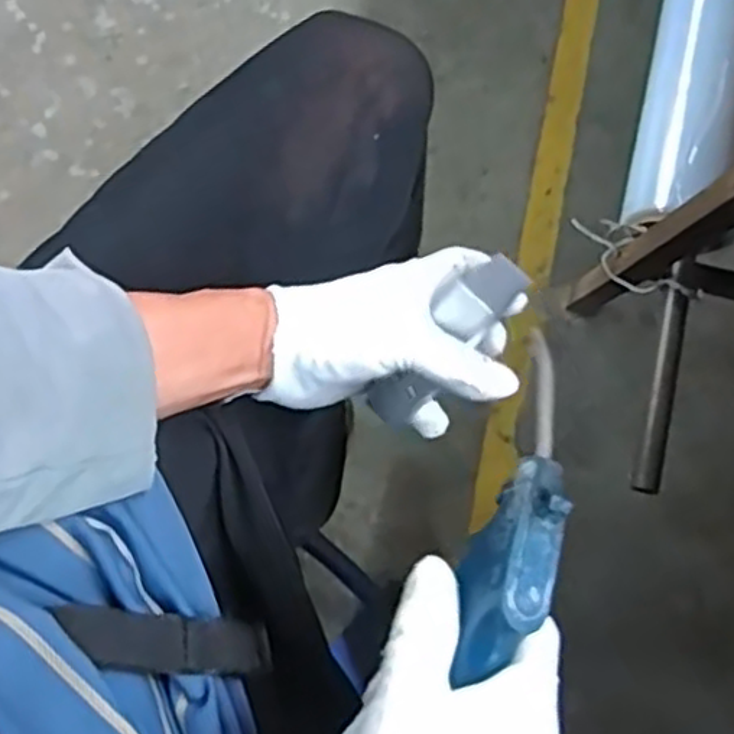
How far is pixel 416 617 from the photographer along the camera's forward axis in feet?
1.128

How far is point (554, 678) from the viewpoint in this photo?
1.114 feet

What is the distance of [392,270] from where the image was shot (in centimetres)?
48.3

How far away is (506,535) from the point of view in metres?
0.346

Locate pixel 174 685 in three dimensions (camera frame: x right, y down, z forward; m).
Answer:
(-0.086, 0.141, 0.404)

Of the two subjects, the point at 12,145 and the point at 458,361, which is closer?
the point at 458,361

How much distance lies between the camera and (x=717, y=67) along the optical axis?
2.691ft

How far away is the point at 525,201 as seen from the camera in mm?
1022

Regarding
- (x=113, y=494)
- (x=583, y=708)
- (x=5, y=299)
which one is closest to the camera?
(x=5, y=299)

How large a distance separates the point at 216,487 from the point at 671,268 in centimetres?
49.6

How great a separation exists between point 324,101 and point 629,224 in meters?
0.442

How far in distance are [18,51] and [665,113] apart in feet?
2.475

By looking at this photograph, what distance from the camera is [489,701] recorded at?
1.082 ft

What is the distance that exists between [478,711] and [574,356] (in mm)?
704

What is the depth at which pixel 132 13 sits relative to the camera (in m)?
1.041

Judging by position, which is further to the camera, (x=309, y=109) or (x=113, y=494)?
(x=309, y=109)

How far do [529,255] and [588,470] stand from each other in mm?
250

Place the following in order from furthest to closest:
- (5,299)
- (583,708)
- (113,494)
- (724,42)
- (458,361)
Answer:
(583,708) > (724,42) > (458,361) > (113,494) > (5,299)

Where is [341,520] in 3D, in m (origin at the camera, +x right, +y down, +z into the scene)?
(-0.027, 0.160, 0.935)

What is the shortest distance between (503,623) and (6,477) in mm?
197

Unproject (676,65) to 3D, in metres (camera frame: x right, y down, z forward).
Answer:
(0.306, -0.297, 0.846)

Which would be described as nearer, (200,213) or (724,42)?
(200,213)

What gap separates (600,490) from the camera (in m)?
0.962
